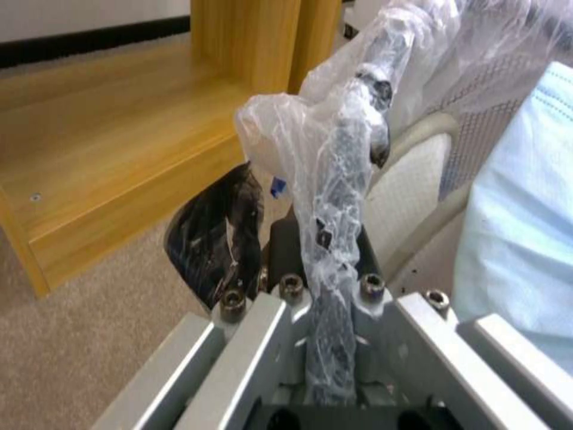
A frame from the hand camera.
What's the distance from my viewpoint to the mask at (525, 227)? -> 132 millimeters
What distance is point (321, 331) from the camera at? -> 94 millimeters
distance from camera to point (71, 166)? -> 504 millimeters
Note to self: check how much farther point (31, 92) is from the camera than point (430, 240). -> 427 millimeters
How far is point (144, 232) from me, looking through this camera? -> 578 millimeters
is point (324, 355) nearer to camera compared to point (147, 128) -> Yes
